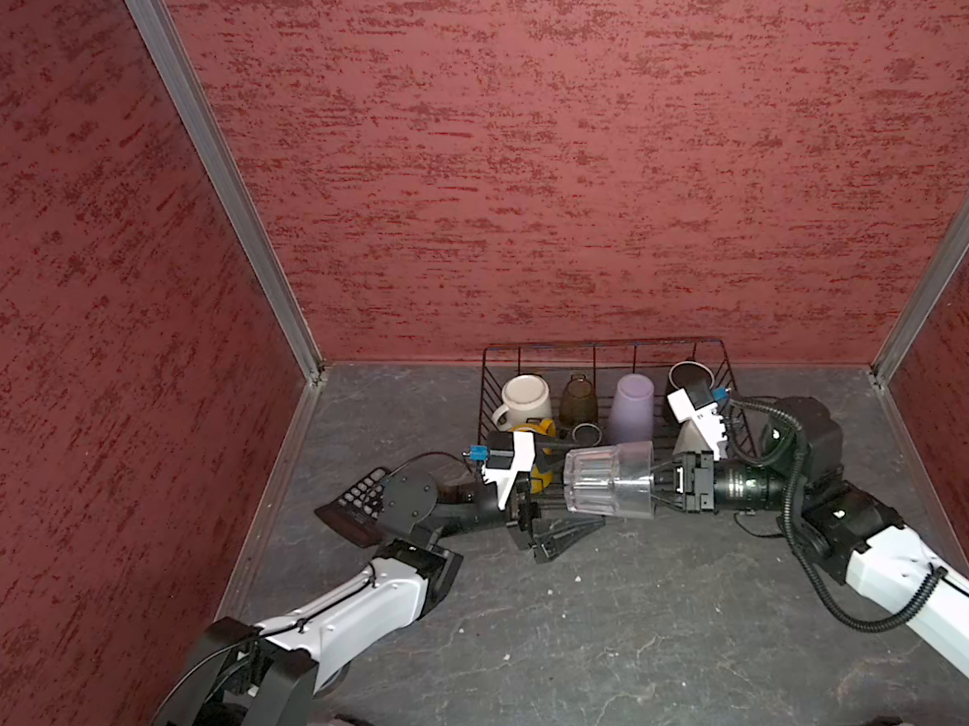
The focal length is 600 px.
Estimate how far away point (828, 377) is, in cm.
124.5
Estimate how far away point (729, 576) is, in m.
0.950
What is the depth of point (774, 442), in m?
0.594
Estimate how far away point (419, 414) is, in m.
1.156
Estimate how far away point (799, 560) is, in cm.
56.7
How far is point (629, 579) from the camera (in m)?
0.944
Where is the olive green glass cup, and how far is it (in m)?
(578, 400), 1.054 m
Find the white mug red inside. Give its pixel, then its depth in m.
(524, 398), 1.046 m
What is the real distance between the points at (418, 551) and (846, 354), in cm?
100.1
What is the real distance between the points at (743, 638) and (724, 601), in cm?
6.0
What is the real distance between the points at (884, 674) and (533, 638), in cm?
50.8
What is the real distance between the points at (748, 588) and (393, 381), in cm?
77.8
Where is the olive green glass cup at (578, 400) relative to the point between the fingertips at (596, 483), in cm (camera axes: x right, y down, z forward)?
-1.7, -10.9, 38.0
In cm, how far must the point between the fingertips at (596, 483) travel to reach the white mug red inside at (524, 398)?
40.4
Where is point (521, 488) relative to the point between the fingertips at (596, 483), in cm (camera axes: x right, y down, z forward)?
-8.4, 0.5, -1.0
